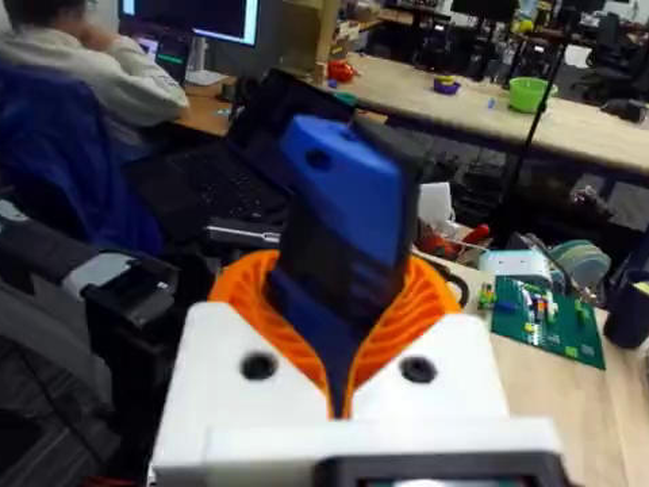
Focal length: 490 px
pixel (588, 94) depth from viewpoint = 5.61 m
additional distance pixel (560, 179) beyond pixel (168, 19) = 0.65 m
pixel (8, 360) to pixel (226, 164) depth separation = 0.55 m
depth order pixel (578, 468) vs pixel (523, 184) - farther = pixel (523, 184)
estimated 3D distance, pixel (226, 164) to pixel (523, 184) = 1.90 m
